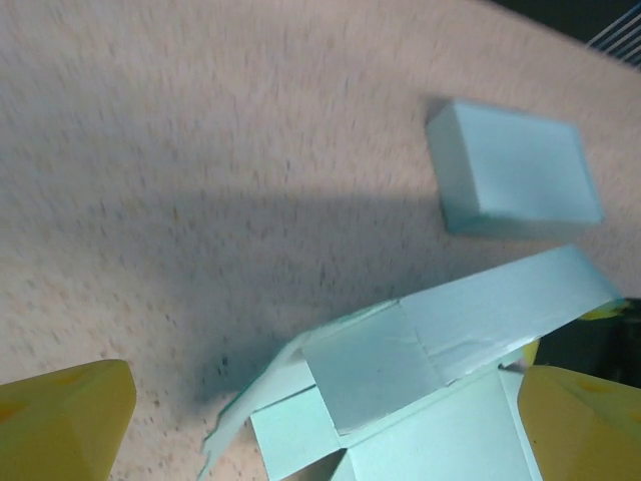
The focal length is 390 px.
Please report the left/right offset of the folded box at 516,170 from the gripper. [cm] Tell me briefly. -> Probably 15.6 cm right.
Measured only along the gripper's pointing direction, how far away from the fingertips is the folded box at 516,170 (cm)? Tell me briefly. -> The folded box at 516,170: 24.8 cm.
